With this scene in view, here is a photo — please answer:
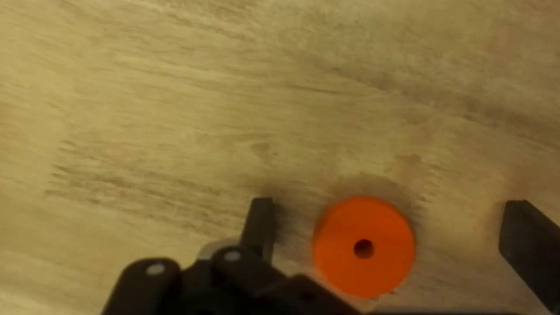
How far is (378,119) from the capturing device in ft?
0.50

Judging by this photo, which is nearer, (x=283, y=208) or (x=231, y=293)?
(x=231, y=293)

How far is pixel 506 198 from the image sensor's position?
155mm

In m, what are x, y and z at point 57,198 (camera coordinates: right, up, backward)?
(-0.081, -0.015, -0.162)

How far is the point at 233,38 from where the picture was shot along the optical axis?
0.494ft

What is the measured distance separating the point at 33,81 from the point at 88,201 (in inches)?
1.80

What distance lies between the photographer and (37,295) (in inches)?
6.60

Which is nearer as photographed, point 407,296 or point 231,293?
point 231,293

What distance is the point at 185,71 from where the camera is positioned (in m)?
0.15

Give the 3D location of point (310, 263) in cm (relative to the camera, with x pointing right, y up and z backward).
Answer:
(1.2, -4.0, -16.2)

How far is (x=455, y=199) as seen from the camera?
6.12 inches

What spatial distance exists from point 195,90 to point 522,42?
11.6 centimetres

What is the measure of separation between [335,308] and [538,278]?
8.3 cm

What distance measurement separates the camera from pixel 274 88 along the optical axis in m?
0.15

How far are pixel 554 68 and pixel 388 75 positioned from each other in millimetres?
59

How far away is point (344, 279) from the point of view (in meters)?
0.15

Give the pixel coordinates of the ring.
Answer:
(364, 247)
